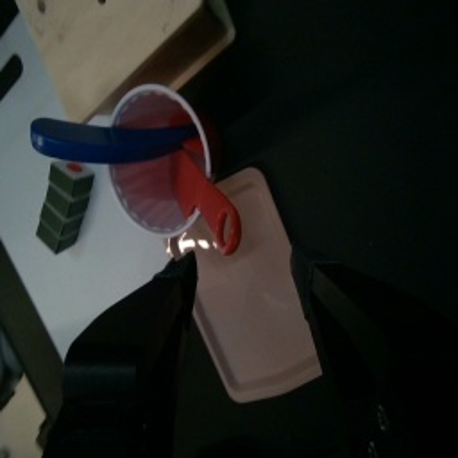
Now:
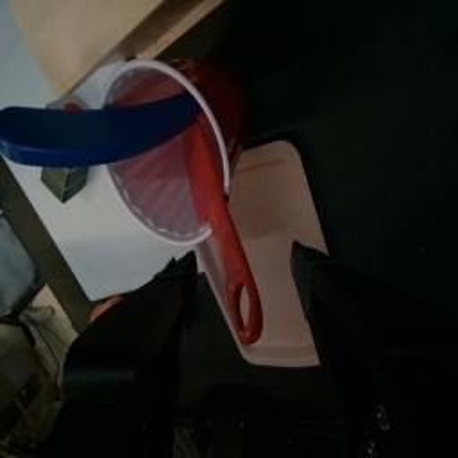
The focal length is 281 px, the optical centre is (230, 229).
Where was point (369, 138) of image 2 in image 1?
[314, 155]
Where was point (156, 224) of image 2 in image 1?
[150, 224]
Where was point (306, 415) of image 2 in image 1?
[301, 455]
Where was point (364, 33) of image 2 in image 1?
[298, 81]
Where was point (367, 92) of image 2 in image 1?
[307, 121]
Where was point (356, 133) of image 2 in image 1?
[305, 153]
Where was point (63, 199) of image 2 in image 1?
[56, 250]
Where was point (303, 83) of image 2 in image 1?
[260, 122]
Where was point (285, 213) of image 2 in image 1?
[257, 232]
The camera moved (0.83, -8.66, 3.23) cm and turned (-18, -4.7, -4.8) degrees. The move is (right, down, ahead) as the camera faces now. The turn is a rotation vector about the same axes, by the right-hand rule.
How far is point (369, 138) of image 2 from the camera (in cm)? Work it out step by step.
Same point in image 1: (314, 155)
Lens distortion: small, but non-square pixels can throw off triangulation
Depth by eye ≈ 23.9 cm
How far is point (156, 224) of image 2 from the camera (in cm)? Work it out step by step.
Same point in image 1: (150, 224)
Lens distortion: small
With the camera's turn undone = (150, 224) rotated by (18, 4.7, 4.8) degrees = (175, 127)
Disparity in y = 127 - 224 = -97 px
Pixels from centre = 127 - 229 = -102 px
Depth = (focal length * move down - pixels from centre * move ahead) / disparity = (281 * (-8.66) - (-102) * 3.23) / (-97) = (-2433.46 - (-329.46)) / (-97) = -2104 / (-97) = 21.7 cm
